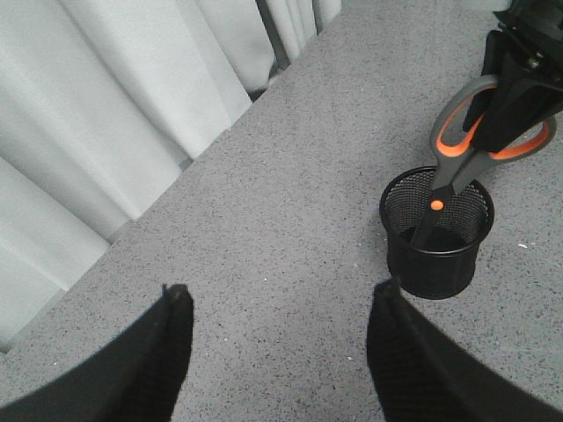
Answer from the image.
The estimated depth of the spot at (510, 174) from the camera is 474 mm.
The estimated depth of the spot at (364, 280) from the camera is 437 mm.
The estimated depth of the spot at (522, 71) from the camera is 257 mm.
The estimated depth of the spot at (69, 148) from the camera is 444 mm.
